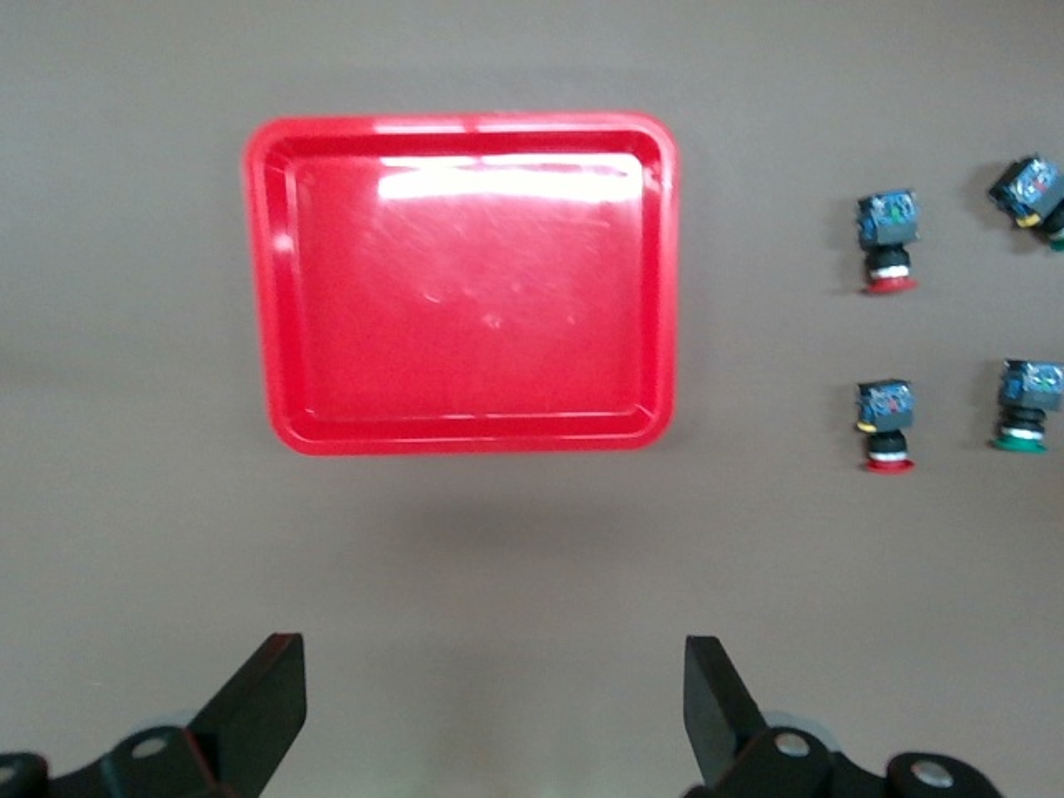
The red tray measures 335 millimetres across.
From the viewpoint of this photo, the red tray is 540 millimetres away.
